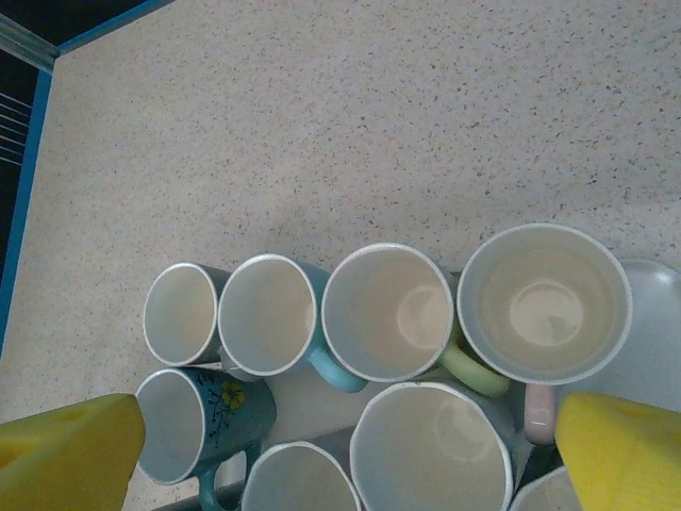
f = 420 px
> Check which of point [135, 425] and point [166, 457] is farther from the camera. Tell me briefly.
That's point [166, 457].
> What's the camera's distance to point [551, 232] (mm)? Tell me briefly.
Maybe 214 millimeters.
> Estimate the distance between the camera and point [234, 46]. Measure in mm. Tell me briefly.
510 millimeters, roughly.
> the depth at point [565, 43] (mm)? Tell me briefly.
327 millimeters.
> Compute the depth of point [620, 456] in camera coordinates. Measure in mm. Tell me briefly.
73 millimeters.
> depth from camera for point [61, 451]
Measure in mm. Tell me briefly.
Its depth is about 68 millimeters.
